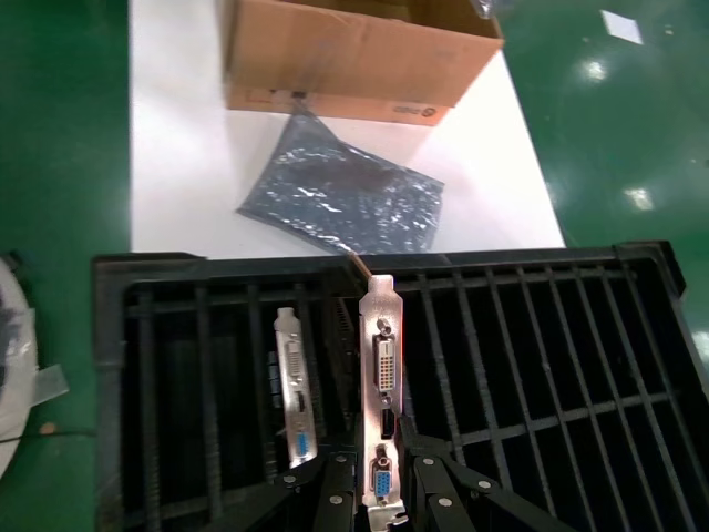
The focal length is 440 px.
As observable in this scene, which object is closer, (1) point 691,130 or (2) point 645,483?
(2) point 645,483

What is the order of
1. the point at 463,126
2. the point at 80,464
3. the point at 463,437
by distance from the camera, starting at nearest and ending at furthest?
the point at 463,437 → the point at 463,126 → the point at 80,464

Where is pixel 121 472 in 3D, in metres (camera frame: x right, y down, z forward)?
(-0.145, 0.125, 0.264)

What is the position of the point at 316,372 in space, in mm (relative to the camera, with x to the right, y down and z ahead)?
(-30, 78, 327)

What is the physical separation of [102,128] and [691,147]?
2.691m

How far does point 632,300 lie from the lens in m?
0.494

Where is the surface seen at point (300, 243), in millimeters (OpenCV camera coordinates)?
(-66, -30, 513)

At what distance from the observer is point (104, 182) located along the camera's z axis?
114.3 centimetres

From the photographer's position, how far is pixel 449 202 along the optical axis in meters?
0.609

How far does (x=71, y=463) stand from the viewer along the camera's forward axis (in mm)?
884

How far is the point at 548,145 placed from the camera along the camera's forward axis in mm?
1871

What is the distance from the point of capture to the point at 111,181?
1.150 metres

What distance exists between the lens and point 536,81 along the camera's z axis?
198.8 cm

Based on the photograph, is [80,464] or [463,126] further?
[80,464]

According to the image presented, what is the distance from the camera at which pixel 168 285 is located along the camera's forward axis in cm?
31.2

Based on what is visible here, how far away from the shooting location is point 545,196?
26.92 inches

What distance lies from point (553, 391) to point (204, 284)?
0.332m

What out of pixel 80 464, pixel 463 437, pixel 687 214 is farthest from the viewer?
pixel 687 214

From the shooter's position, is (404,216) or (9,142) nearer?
(404,216)

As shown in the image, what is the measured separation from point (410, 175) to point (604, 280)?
271 millimetres

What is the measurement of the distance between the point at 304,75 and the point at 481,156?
30.3cm

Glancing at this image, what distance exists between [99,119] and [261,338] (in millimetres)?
1170

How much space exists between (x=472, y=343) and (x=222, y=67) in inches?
18.09
